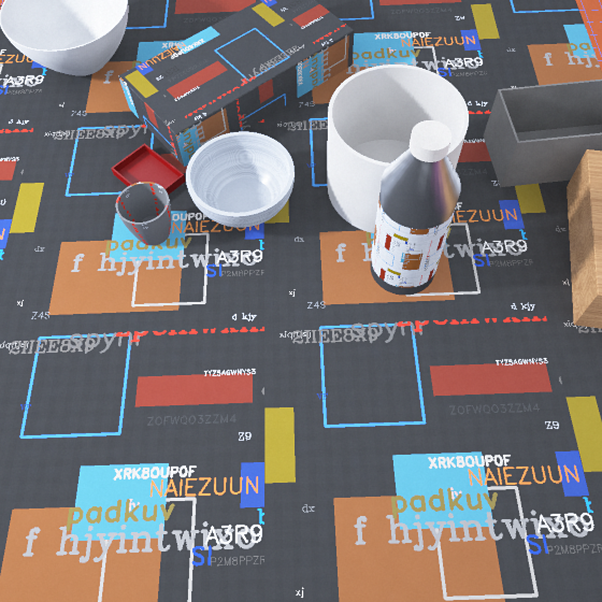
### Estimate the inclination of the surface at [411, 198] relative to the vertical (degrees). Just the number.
28

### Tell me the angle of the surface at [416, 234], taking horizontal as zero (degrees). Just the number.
90

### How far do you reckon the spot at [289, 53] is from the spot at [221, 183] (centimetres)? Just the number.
17

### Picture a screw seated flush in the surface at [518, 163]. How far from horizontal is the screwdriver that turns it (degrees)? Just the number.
0

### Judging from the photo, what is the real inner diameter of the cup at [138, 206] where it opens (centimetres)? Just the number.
5

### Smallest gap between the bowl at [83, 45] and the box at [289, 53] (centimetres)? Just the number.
4

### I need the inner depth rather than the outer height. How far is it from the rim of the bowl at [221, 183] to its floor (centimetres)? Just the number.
4

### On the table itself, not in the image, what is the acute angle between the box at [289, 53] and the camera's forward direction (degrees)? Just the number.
53

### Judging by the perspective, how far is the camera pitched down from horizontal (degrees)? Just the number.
61

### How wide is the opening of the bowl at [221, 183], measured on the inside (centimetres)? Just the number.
10

